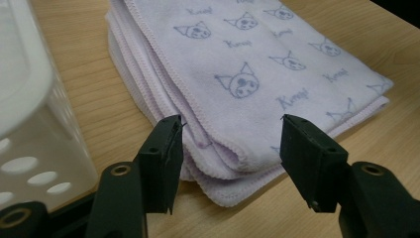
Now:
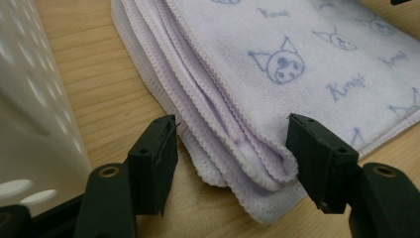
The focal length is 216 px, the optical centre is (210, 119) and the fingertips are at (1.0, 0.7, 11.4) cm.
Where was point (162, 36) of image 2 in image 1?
[147, 68]
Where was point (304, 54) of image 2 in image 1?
[259, 74]
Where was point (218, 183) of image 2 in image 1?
[188, 179]
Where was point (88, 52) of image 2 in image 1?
[90, 80]
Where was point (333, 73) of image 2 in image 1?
[282, 89]
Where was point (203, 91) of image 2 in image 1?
[177, 108]
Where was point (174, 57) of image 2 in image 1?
[156, 83]
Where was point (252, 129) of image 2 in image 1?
[214, 134]
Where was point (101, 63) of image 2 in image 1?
[101, 89]
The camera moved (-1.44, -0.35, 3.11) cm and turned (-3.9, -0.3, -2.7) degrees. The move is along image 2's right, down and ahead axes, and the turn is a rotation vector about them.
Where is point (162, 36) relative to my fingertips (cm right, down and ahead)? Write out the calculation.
In image 1: (147, 68)
Lens distortion: small
Without the rotation = (147, 68) rotated by (3.9, 0.3, 2.7) degrees = (150, 49)
Shift in y = 49 - 36 = 13 px
Pixels from centre = 49 - 119 = -70 px
Depth = (focal length · move down - pixels from centre · move ahead) / shift = (216 · (-0.35) - (-70) · 3.11) / 13 = (-75.6 - (-217.7)) / 13 = 142.1 / 13 = 10.9 cm
Right of the camera = (x - centre x) · depth / focal length = (162 - 210) · 10.9 / 216 = -2.4 cm
Down from the camera = (y - centre y) · depth / focal length = (36 - 119) · 10.9 / 216 = -4.2 cm
Offset = (right, down, depth) - fingertips = (-2.4, -4.2, 10.9) - (1.0, 0.7, 11.4) = (-3.4, -4.9, -0.5) cm
Between the fingers? no
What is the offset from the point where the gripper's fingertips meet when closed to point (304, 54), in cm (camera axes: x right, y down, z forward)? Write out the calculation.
In image 1: (259, 74)
Lens distortion: small
Without the rotation = (259, 74) rotated by (3.9, 0.3, 2.7) degrees = (263, 61)
Shift in x = 263 - 304 = -41 px
Pixels from centre = 263 - 210 = 53 px
Depth = (focal length · move right - pixels from centre · move ahead) / shift = (216 · (-1.44) - 53 · 3.11) / (-41) = (-311.04 - 164.83) / (-41) = -475.87 / (-41) = 11.6 cm
Right of the camera = (x - centre x) · depth / focal length = (304 - 210) · 11.6 / 216 = 5.0 cm
Down from the camera = (y - centre y) · depth / focal length = (54 - 119) · 11.6 / 216 = -3.5 cm
Offset = (right, down, depth) - fingertips = (5.0, -3.5, 11.6) - (1.0, 0.7, 11.4) = (4.0, -4.2, 0.2) cm
Between the fingers? no
